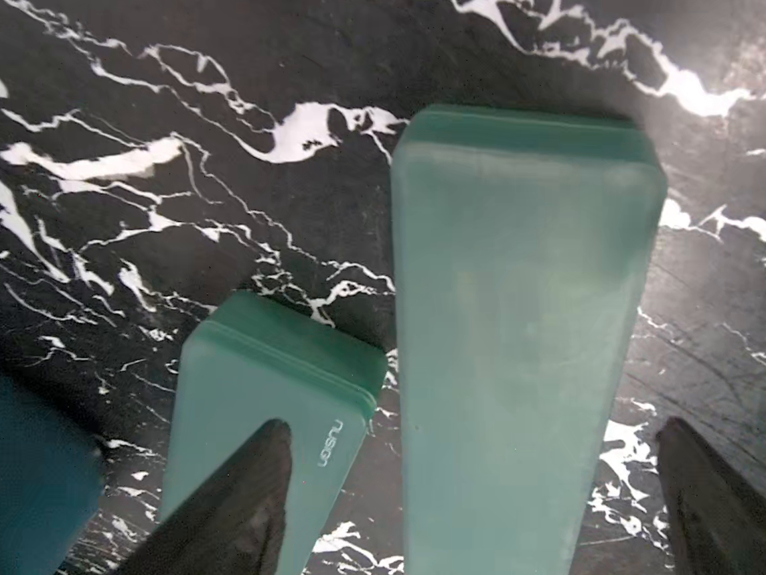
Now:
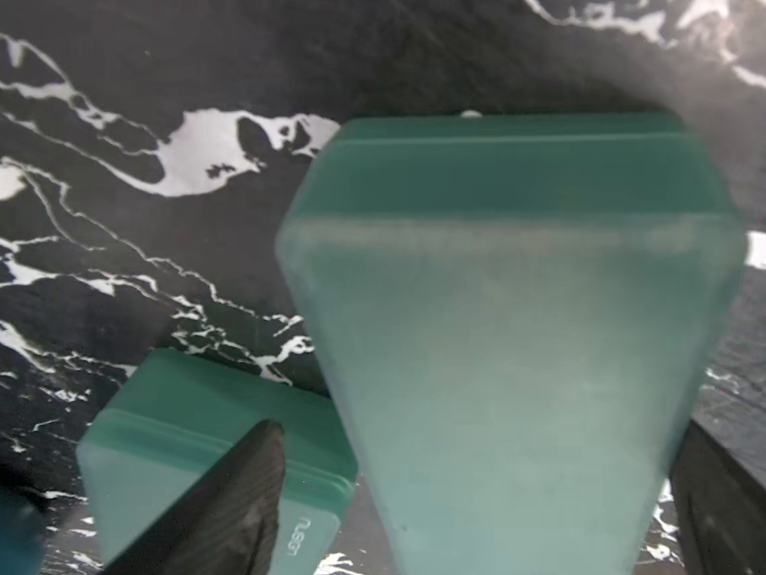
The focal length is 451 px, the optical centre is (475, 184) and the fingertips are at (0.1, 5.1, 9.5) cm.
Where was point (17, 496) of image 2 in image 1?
[90, 440]
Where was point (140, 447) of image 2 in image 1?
[230, 348]
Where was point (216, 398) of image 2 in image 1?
[280, 327]
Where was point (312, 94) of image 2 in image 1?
[377, 94]
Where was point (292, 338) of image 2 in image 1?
[340, 282]
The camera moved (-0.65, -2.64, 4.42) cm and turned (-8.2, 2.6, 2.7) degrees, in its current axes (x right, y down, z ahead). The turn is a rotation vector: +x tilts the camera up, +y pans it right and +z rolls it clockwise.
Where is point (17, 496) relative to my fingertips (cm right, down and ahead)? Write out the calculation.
Match in image 1: (90, 440)
Lens distortion: small
With the camera's turn undone = (90, 440) rotated by (8.2, -2.6, -2.7) degrees = (93, 386)
Parallax in y = 386 - 496 = -110 px
Pixels from centre = 386 - 184 = 202 px
Depth = (focal length * move down - pixels from centre * move ahead) / parallax = (451 * (-2.64) - 202 * 4.42) / (-110) = (-1190.64 - 892.84) / (-110) = -2083.48 / (-110) = 18.9 cm
Right of the camera ~ -19.3 cm
Down from the camera ~ 12.2 cm
From the fingertips = (right, down, depth) - fingertips = (-19.3, 12.2, 18.9) - (0.1, 5.1, 9.5) = (-19.4, 7.1, 9.4) cm
Between the fingers? no
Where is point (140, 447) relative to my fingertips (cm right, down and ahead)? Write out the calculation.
Match in image 1: (230, 348)
Lens distortion: small
With the camera's turn undone = (230, 348) rotated by (8.2, -2.6, -2.7) degrees = (220, 293)
Parallax in y = 293 - 447 = -154 px
Pixels from centre = 293 - 184 = 109 px
Depth = (focal length * move down - pixels from centre * move ahead) / parallax = (451 * (-2.64) - 109 * 4.42) / (-154) = (-1190.64 - 481.78) / (-154) = -1672.42 / (-154) = 10.9 cm
Right of the camera ~ -8.1 cm
Down from the camera ~ 6.0 cm
From the fingertips = (right, down, depth) - fingertips = (-8.1, 6.0, 10.9) - (0.1, 5.1, 9.5) = (-8.2, 0.9, 1.4) cm
Between the fingers? no
